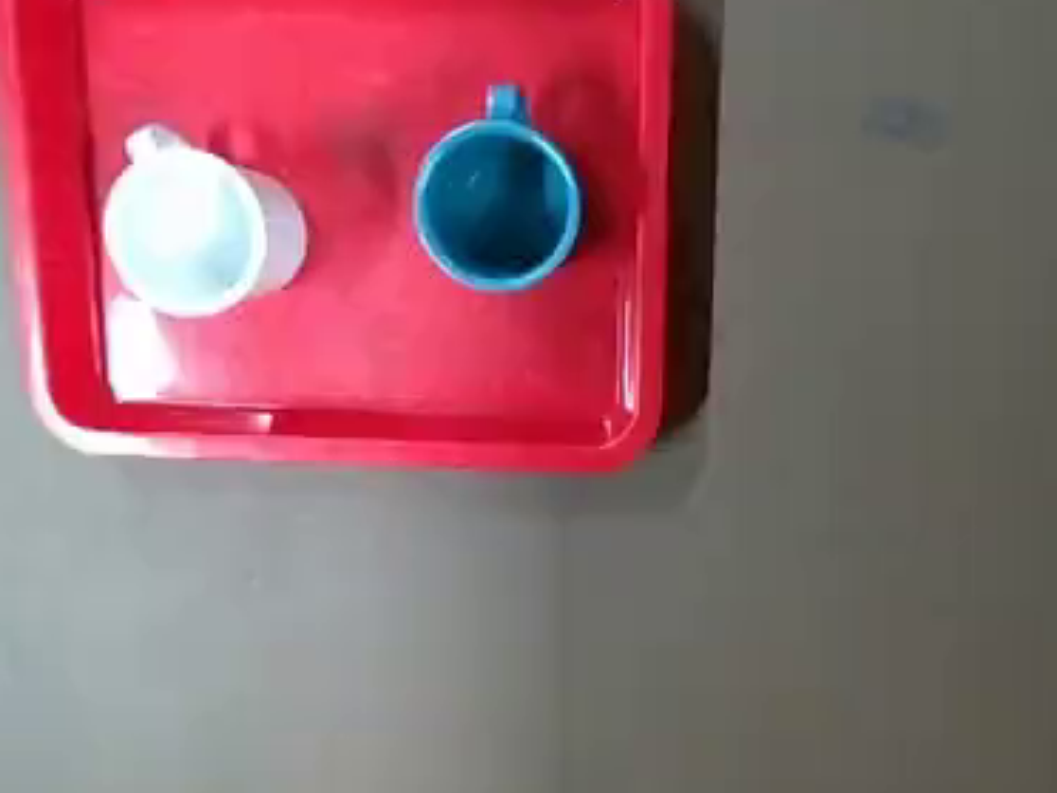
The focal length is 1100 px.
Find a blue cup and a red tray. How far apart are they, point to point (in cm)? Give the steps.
Blue cup: pixel (498, 208), depth ~ 56.0 cm
Red tray: pixel (339, 390), depth ~ 59.1 cm
Offset in the image plane ~ 12.8 cm
Depth offset = 59.1 - 56.0 = 3.1 cm
Distance = sqrt(offset in the image plane**2 + depth offset**2) = sqrt(12.8**2 + 3.1**2) = 13.2 cm
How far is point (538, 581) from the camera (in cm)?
60.8
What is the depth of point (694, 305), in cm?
57.3
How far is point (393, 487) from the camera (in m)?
0.601
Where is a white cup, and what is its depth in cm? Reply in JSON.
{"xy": [200, 234], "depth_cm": 54.5}
